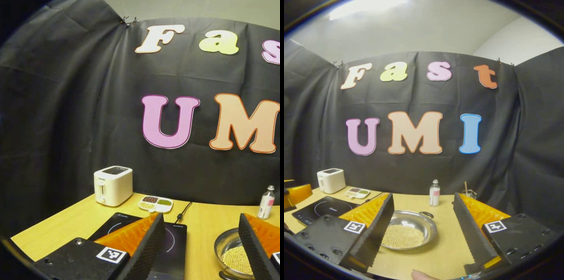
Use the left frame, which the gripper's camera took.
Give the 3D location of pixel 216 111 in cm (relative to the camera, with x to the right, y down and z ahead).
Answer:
(34.5, -15.4, 67.1)

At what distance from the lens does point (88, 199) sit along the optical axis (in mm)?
702

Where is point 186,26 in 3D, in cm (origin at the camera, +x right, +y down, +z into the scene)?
(19.4, -83.4, 75.9)

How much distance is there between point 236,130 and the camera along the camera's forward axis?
2.048 ft

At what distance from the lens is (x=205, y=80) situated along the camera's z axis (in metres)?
0.694

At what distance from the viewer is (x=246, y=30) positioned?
58.7 cm

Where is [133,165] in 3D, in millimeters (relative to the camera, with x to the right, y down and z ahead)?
(-37, 152, 870)

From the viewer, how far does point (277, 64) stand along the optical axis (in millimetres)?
510

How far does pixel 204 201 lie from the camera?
715 mm

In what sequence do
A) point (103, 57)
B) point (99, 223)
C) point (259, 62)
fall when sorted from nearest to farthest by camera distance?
point (99, 223) < point (259, 62) < point (103, 57)

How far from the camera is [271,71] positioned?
531mm

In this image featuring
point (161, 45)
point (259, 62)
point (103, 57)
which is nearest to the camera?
point (259, 62)

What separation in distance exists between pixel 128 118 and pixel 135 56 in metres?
0.447

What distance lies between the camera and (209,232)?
44.6cm

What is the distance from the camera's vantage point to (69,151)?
842 mm

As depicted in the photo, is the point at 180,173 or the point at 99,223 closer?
the point at 99,223

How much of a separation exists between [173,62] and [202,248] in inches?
37.60

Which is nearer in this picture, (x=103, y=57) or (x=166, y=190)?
(x=166, y=190)

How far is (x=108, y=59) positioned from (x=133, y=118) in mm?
515

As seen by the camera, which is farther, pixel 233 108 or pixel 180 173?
pixel 180 173

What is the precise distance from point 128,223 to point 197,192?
0.427m

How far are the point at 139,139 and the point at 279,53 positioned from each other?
0.959 m

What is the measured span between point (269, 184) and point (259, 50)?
0.840m
